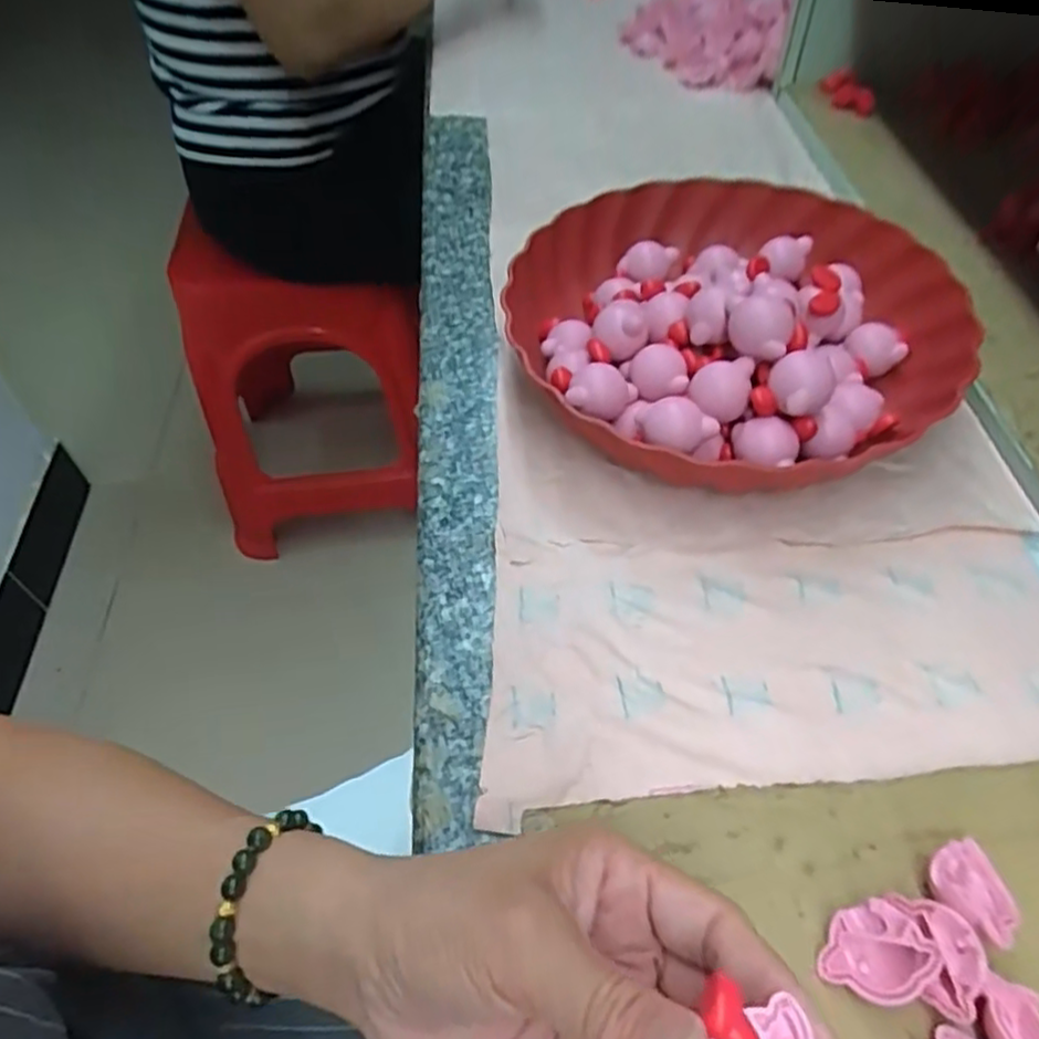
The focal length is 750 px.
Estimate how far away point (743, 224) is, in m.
0.376
